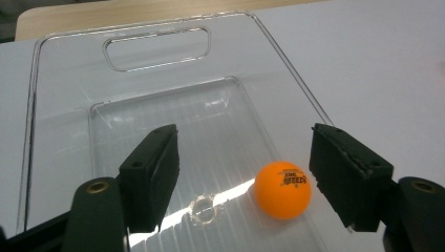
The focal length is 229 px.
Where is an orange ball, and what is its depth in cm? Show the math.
Pixel: (283, 189)
Opposite edges: (254, 191), (311, 191)
Size in pixels = 311 − 254 = 57 px
Real size ≈ 3.8 cm
Distance = focal length × real size ÷ size in pixels = 229 × 3.8 ÷ 57 = 15.3 cm
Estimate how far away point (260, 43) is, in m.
0.29
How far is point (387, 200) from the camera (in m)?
0.07
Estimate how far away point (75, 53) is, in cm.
21.7
